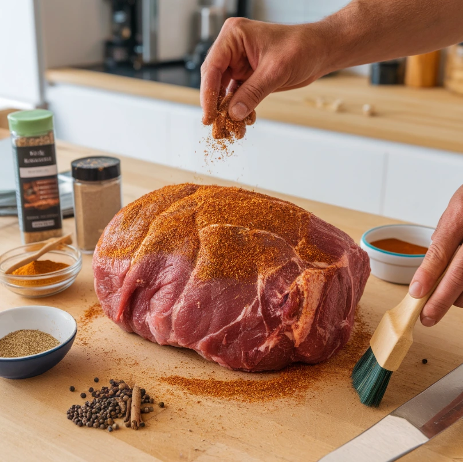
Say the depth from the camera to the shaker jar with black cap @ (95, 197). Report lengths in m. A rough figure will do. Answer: 0.90
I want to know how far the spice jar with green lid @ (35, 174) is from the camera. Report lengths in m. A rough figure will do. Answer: 0.90
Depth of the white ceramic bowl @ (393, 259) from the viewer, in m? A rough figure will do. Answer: 0.85
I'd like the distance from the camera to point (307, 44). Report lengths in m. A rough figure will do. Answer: 0.83
